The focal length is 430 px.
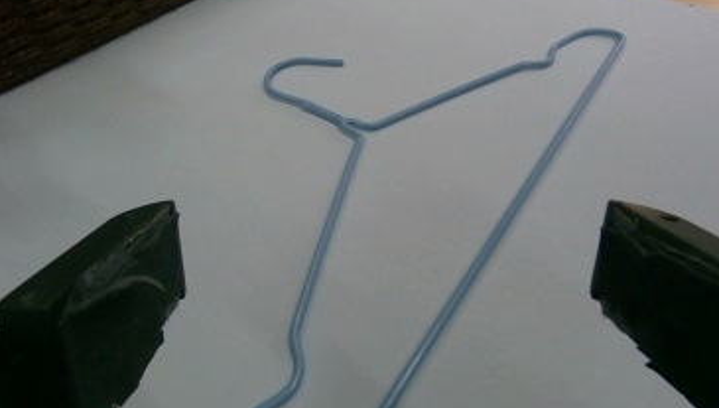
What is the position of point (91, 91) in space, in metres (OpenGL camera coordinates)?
(-0.199, 0.083, -0.308)

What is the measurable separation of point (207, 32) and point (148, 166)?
15.4 centimetres

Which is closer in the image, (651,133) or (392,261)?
(392,261)

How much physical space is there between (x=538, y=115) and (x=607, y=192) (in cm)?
6.8

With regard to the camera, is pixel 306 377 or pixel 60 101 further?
pixel 60 101

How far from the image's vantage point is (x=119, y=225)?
3.02 inches

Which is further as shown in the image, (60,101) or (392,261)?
(60,101)

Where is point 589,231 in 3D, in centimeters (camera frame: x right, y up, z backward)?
(11.6, -1.4, -21.9)

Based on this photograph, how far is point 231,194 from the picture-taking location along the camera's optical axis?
243 millimetres

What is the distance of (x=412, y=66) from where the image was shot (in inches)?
12.38

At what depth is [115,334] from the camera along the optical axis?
67mm

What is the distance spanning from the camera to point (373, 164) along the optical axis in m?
0.254

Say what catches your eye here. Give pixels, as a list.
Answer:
- hanger (357,127)

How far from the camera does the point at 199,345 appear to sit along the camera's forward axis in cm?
18.9

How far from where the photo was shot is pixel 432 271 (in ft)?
0.683

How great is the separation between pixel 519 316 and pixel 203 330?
0.462 feet

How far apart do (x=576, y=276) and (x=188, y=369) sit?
180mm

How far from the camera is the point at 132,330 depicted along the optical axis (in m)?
0.071
